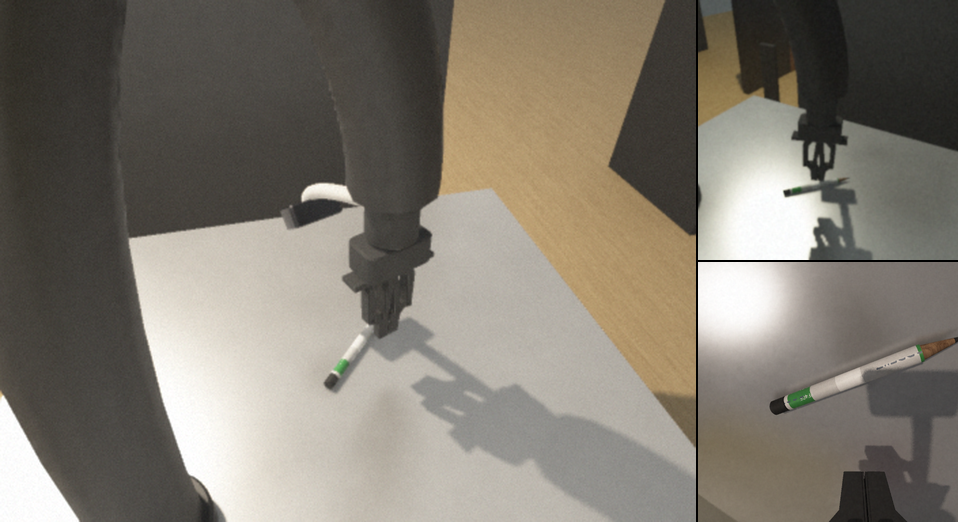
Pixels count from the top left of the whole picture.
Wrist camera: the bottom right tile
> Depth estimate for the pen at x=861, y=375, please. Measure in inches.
roughly 5.0 inches
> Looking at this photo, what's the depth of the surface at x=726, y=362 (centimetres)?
roughly 14.4 centimetres
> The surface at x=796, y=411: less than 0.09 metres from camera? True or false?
false
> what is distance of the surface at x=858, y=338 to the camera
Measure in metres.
roughly 0.124 metres
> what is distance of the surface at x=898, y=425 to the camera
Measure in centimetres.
roughly 16.2 centimetres
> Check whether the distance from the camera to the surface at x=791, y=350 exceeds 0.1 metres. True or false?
true
